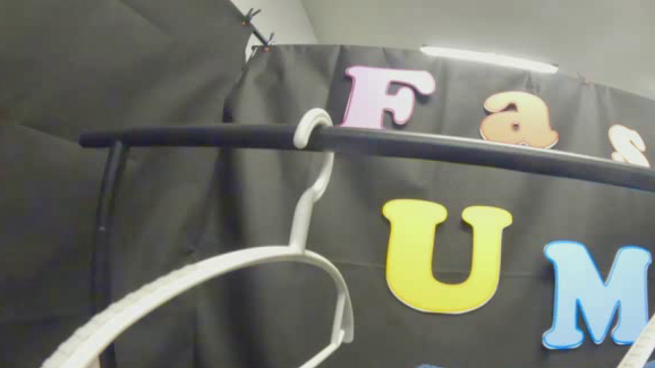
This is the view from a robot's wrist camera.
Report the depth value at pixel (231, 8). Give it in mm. 1174 millimeters.
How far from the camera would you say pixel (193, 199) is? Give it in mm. 971 millimeters.
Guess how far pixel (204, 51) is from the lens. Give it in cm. 105 centimeters.
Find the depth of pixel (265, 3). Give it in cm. 179 centimeters.
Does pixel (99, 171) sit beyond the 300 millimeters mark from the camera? Yes.
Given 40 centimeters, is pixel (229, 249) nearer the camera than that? No.
